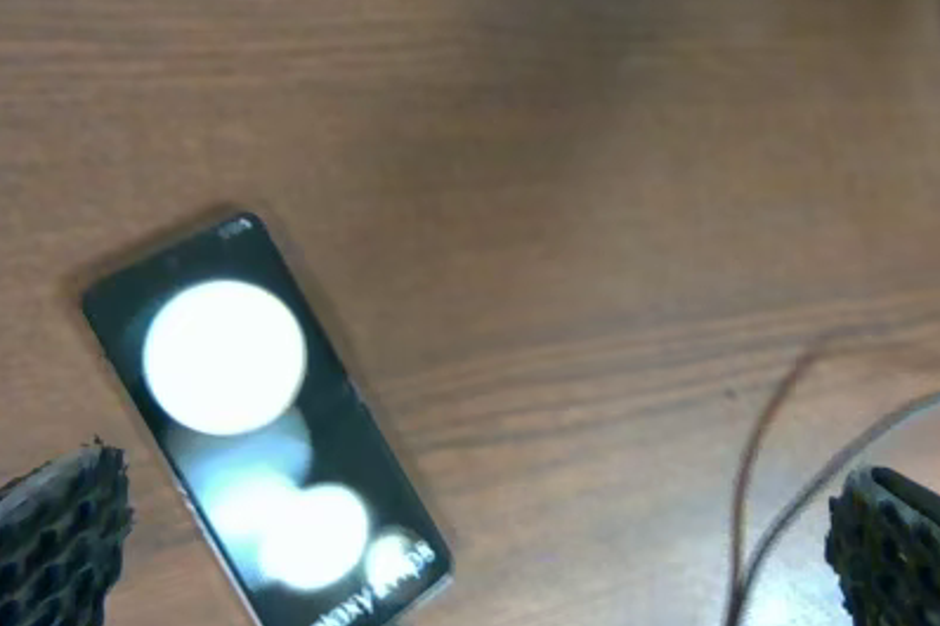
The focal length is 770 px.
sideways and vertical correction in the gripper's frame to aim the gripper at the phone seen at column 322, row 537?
6.3 cm left, then 15.3 cm down.
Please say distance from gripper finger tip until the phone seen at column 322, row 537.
21.3 cm.
